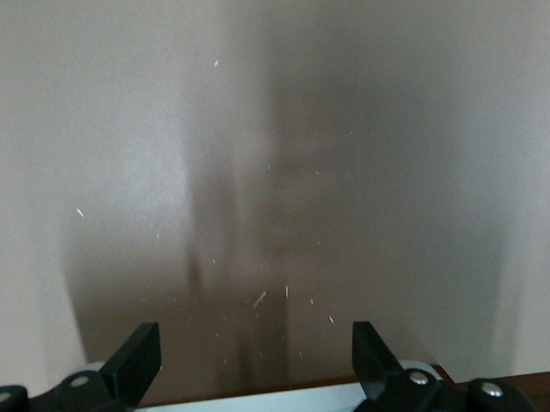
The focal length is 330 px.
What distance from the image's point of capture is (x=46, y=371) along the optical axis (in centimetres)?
27.0

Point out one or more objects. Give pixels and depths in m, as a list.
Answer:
- white bar handle (284, 399): 0.280 m

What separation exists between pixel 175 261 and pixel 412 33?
0.796 feet

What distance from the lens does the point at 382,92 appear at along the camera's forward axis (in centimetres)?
24.4

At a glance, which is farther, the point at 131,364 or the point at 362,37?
the point at 362,37

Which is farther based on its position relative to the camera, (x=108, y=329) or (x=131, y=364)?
(x=108, y=329)

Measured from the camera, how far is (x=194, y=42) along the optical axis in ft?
0.729

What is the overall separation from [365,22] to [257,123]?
0.103m

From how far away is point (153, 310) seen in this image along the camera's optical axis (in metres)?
0.267

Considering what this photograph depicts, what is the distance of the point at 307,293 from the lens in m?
0.277

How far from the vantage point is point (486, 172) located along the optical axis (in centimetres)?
26.7

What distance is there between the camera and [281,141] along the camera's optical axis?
24.5 centimetres

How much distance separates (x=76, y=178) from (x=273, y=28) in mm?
173

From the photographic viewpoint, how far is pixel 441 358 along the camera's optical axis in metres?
0.308

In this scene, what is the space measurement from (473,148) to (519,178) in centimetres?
5.1

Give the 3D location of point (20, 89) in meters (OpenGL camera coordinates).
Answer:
(-0.170, 0.079, -0.218)

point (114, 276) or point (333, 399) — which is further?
point (333, 399)

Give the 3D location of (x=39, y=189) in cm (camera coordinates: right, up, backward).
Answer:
(-17.0, 1.5, -23.5)
